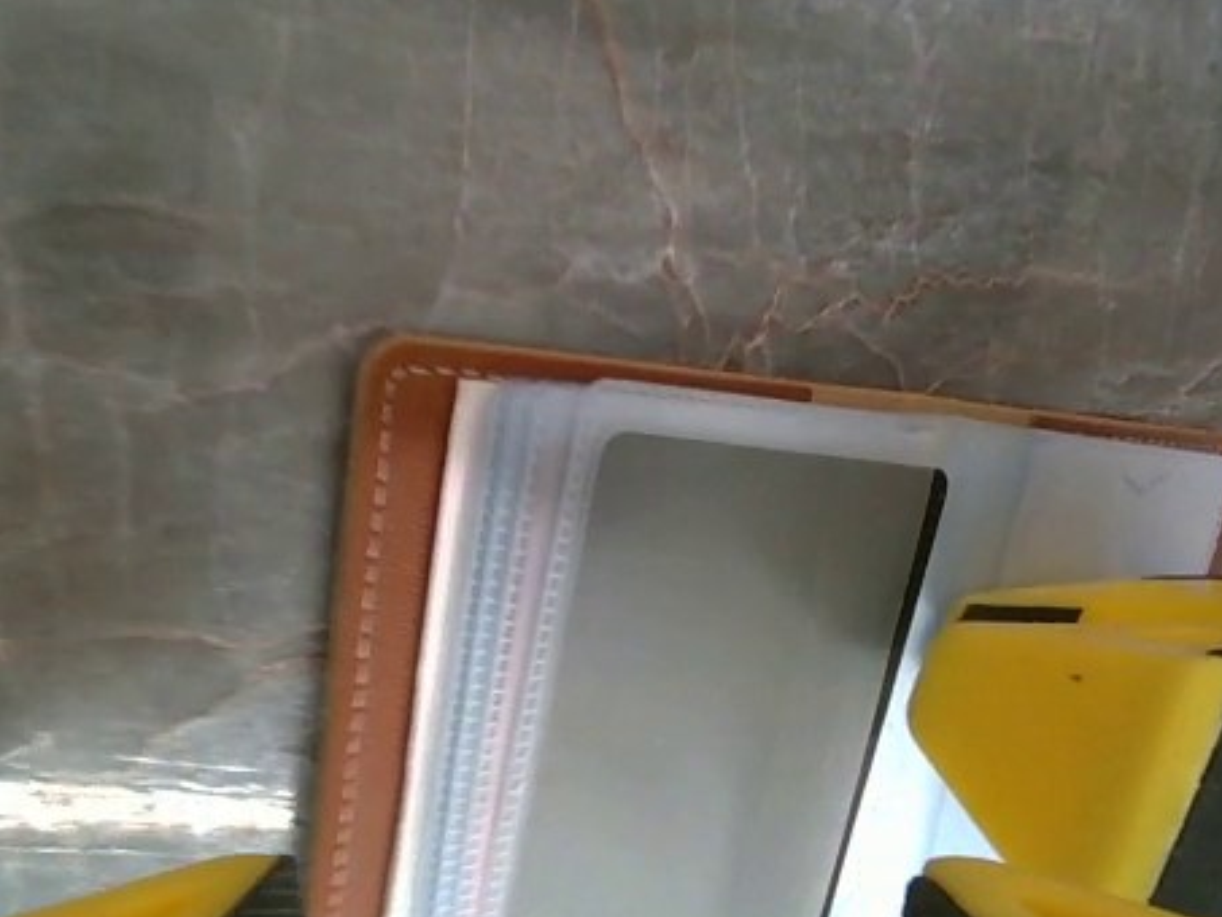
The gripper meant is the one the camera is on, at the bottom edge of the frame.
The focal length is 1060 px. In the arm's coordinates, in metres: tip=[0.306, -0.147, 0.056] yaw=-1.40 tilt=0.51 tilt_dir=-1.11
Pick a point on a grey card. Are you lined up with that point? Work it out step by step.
Grey card: pixel (697, 726)
Going straight down, the gripper lands at: (457, 727)
Error right in the image ≈ 0.033 m
Error up in the image ≈ -0.008 m
Image right, in the arm's axes = (cos(yaw), sin(yaw)) = (cos(-1.40), sin(-1.40)) = (0.170, -0.985)
Image up, in the arm's axes = (-sin(yaw), cos(yaw)) = (0.985, 0.170)
Move = error right × image right + error up × image up = 0.033 × (0.170, -0.985) + (-0.008) × (0.985, 0.170) = (-0.002, -0.034) m
Target = tip + move = (0.306, -0.147) + (-0.002, -0.034) = (0.304, -0.181) m
Distance to move = √((-0.002)² + (-0.034)²) = 0.034 m
Lined up (within 0.02 m)? 0.034 ≥ 0.02, so no
